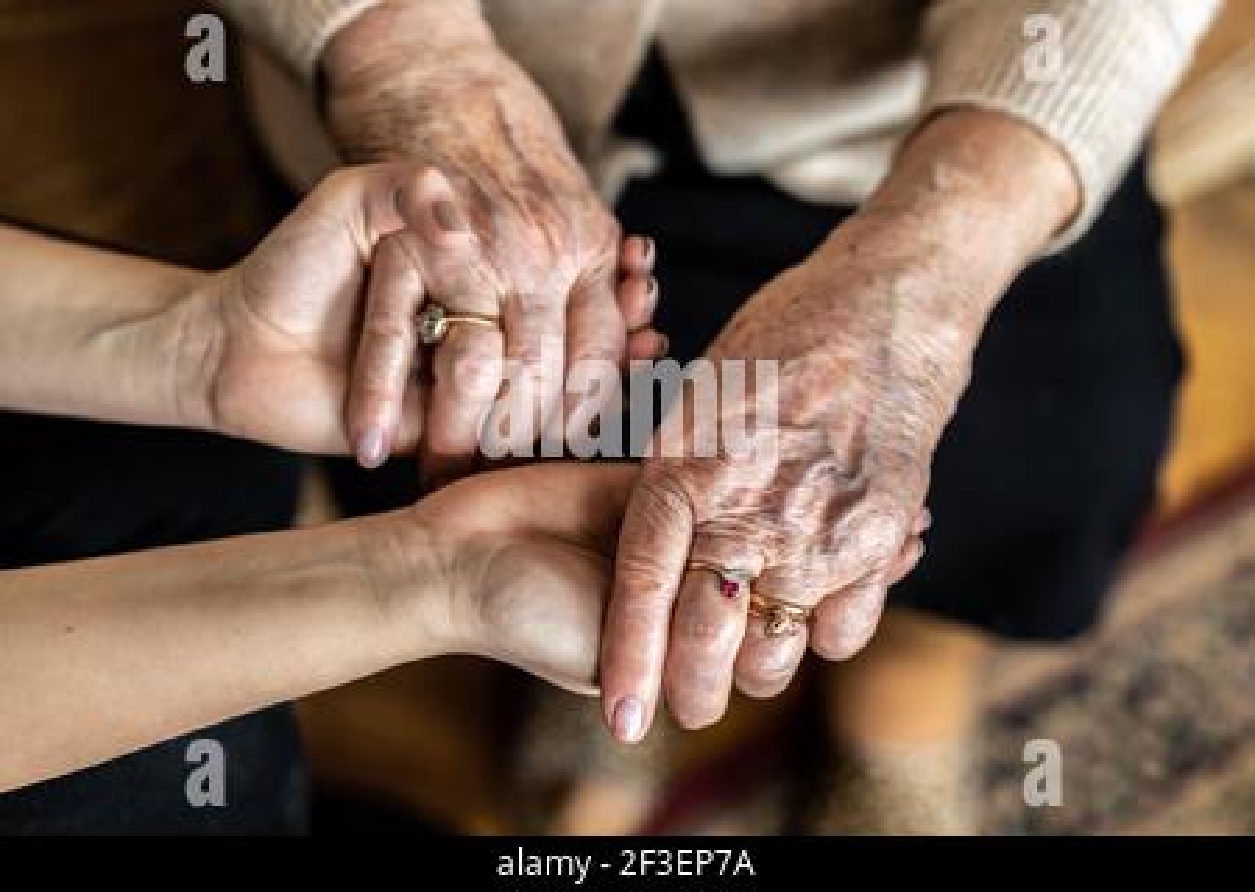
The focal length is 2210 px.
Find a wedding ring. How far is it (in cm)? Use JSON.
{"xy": [444, 321], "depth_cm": 61.4}
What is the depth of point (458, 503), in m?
0.586
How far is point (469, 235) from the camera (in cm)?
62.0
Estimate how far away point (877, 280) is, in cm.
62.6
